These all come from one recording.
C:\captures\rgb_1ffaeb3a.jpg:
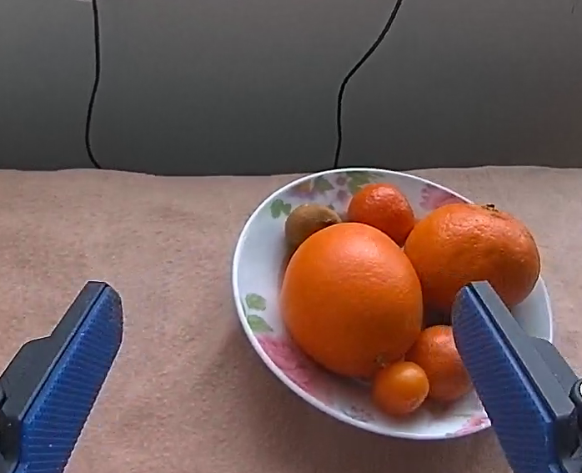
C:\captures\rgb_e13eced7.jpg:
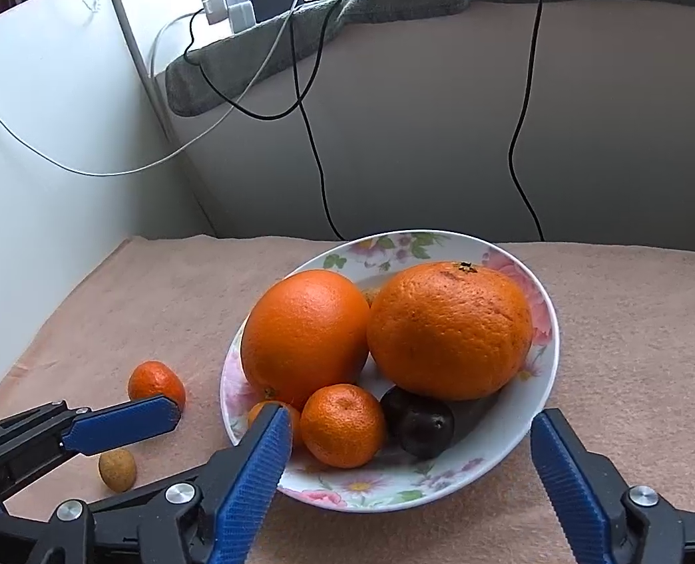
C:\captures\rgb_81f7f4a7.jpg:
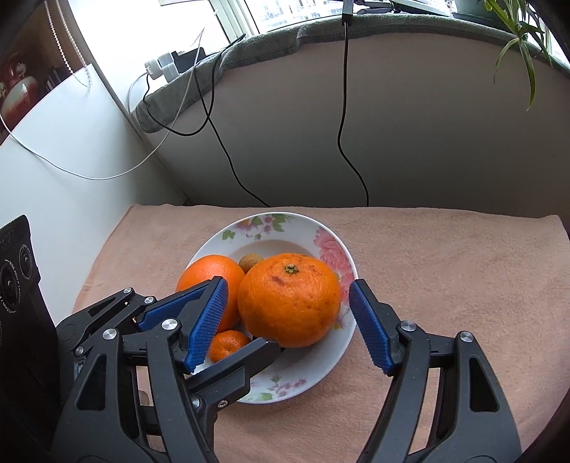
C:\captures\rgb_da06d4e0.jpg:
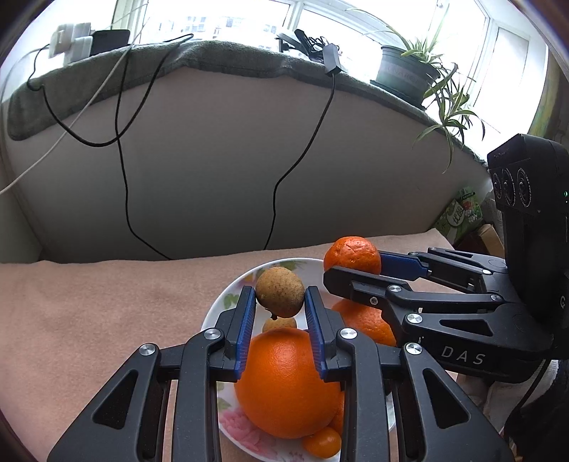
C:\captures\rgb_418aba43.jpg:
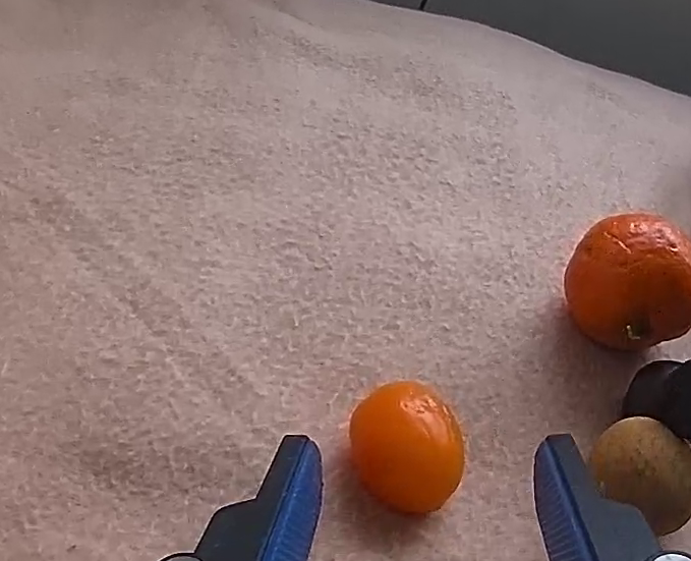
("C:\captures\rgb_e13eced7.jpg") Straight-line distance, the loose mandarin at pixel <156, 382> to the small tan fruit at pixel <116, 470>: 6.4 cm.
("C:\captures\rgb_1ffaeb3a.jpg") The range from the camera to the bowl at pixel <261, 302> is 24.9 cm.
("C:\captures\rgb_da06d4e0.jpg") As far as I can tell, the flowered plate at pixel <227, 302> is 15.4 cm from the camera.
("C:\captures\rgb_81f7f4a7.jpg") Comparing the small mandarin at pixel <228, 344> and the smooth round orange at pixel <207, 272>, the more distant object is the smooth round orange.
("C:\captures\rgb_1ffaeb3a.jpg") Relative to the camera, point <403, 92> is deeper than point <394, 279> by 26.7 cm.
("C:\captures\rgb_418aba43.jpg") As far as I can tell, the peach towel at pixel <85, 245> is 16.0 cm from the camera.
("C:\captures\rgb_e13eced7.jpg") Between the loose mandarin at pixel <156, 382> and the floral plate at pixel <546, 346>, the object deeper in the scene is the loose mandarin.
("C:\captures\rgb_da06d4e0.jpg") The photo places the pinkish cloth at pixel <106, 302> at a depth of 14.3 cm.
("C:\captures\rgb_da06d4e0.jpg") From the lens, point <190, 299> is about 17.4 cm away.
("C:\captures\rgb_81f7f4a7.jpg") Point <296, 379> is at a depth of 12.5 cm.
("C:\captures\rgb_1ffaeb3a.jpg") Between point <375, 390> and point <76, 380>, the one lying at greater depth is point <375, 390>.
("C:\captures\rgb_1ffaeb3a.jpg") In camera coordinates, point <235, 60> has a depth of 42.1 cm.
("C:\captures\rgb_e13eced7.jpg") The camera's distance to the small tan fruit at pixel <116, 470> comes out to 20.6 cm.
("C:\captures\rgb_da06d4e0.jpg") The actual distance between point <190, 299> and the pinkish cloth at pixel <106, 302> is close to 8.3 cm.
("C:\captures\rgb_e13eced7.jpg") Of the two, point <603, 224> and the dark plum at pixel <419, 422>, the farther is point <603, 224>.
